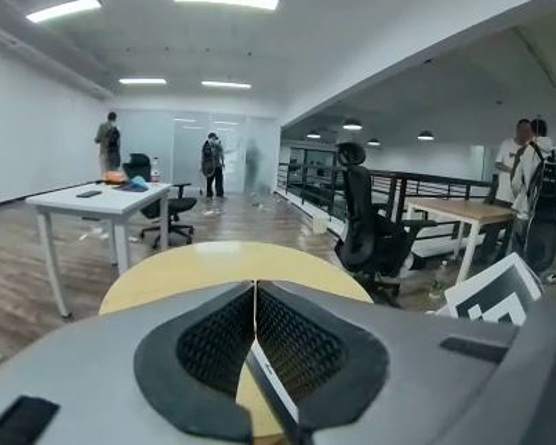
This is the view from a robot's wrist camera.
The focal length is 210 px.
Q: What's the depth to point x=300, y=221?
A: 376.6 centimetres
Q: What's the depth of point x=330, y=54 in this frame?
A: 283.3 centimetres
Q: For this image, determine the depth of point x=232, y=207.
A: 418.3 centimetres
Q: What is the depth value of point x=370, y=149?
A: 611.3 centimetres
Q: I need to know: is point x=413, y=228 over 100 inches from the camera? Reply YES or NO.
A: NO
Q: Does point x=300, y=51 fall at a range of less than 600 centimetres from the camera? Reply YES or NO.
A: YES
